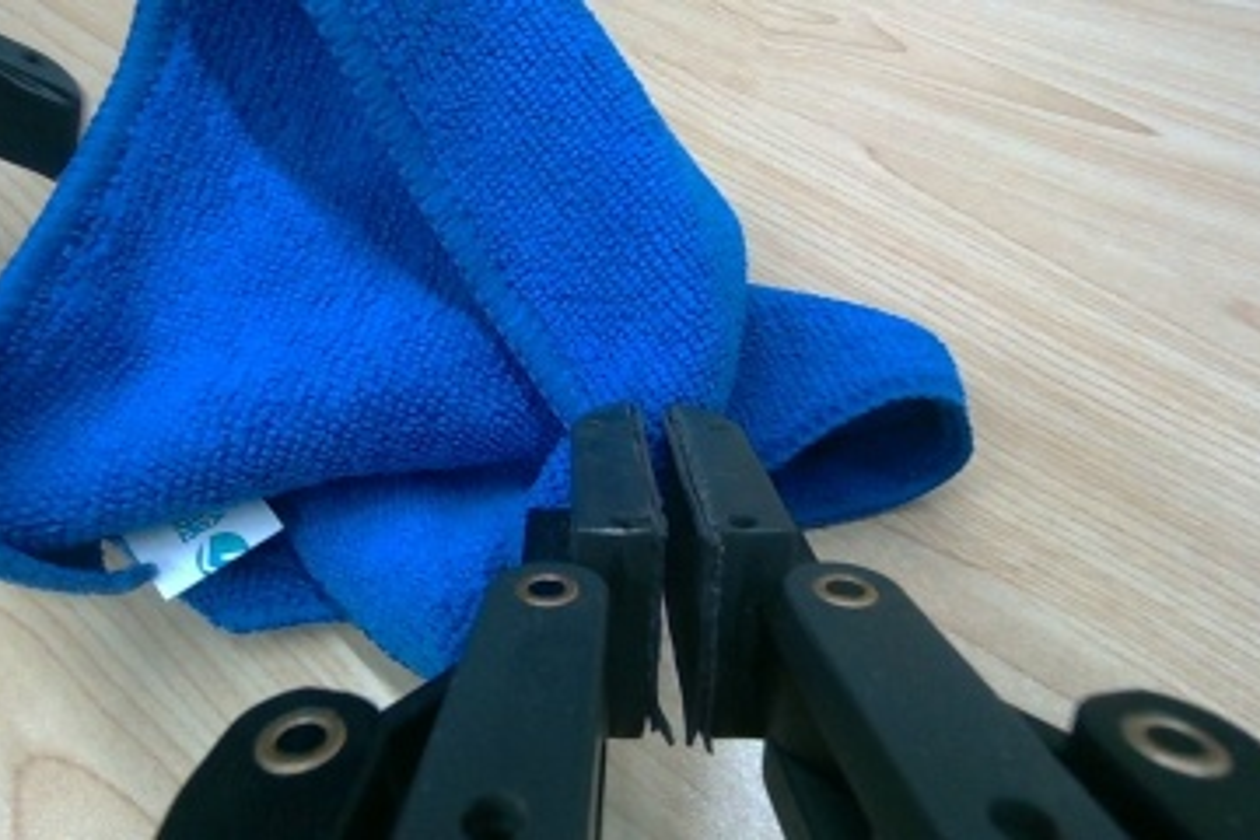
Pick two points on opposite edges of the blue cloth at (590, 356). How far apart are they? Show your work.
Real size ≈ 14.4 cm
Endpoints: (33, 233), (966, 439)
Size in the image = √((966 - 33)² + (439 - 233)²) = 955 px
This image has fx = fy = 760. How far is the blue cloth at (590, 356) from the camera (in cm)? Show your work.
Distance from the camera = focal length × real size / size in the image = 760 × 14.4 / 955 = 11.5 cm
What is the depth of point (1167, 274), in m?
0.172
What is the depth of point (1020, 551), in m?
0.137
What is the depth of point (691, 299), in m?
0.101
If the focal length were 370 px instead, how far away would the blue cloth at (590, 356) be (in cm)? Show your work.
Distance from the camera = focal length × real size / size in the image = 370 × 14.4 / 955 = 5.6 cm
